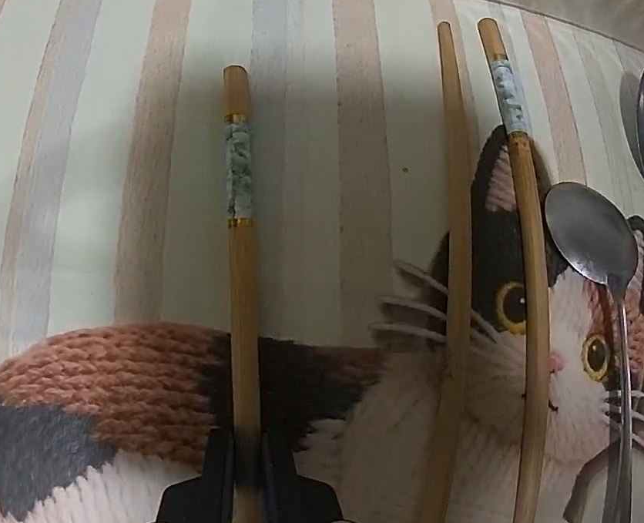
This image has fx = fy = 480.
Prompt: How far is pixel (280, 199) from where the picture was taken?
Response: 0.135 metres

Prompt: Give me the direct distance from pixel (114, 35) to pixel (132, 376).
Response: 0.115 metres

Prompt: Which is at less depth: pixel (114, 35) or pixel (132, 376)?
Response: pixel (132, 376)

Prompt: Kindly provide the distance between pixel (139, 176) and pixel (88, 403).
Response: 0.068 metres

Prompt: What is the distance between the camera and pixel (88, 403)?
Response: 0.115 metres

